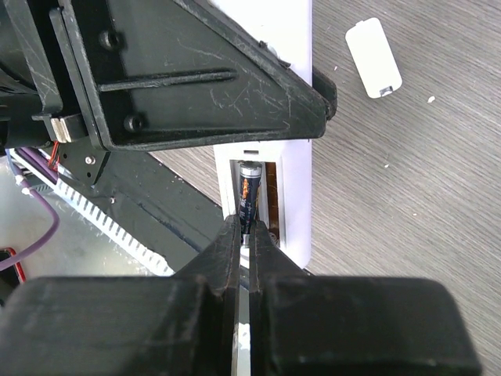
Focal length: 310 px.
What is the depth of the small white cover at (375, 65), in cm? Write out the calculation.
True span ≈ 6.2 cm
Opposite edges: (359, 22), (387, 94)
Apparent span = √((387 − 359)² + (94 − 22)²) = 77 px
Distance from the camera = focal length × true span / apparent span = 310 × 6.2 / 77 = 25.0 cm
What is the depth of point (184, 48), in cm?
10.7
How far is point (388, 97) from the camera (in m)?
0.252
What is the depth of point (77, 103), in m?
0.116
